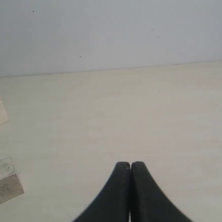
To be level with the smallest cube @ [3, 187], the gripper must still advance 17.0 cm.
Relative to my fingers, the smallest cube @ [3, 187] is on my left.
